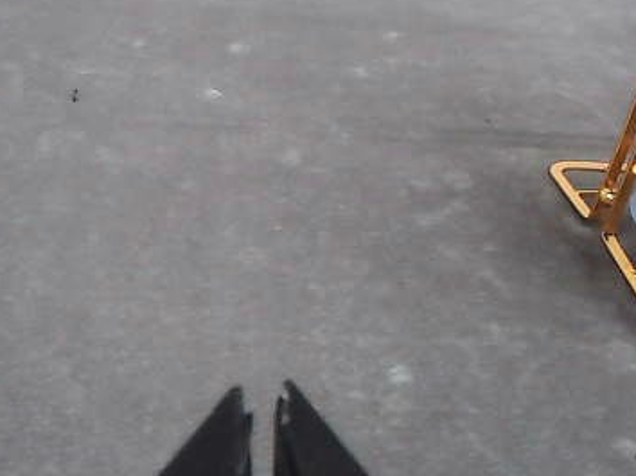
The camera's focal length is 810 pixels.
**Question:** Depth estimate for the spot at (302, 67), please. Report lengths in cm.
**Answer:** 51.3 centimetres

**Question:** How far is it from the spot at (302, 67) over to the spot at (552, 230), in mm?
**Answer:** 202 millimetres

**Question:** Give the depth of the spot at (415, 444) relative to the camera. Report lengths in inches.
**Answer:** 10.6 inches

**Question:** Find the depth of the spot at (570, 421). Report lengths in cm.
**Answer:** 28.7 centimetres

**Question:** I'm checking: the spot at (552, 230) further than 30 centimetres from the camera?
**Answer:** yep

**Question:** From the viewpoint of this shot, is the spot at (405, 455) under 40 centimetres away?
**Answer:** yep

